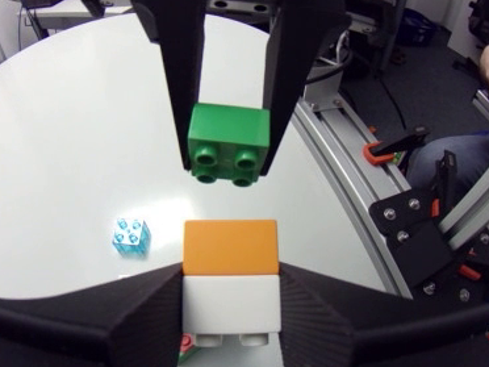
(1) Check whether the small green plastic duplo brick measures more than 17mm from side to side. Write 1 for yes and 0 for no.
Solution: 1
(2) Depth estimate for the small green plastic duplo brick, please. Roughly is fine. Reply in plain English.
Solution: Estimated at 111mm.
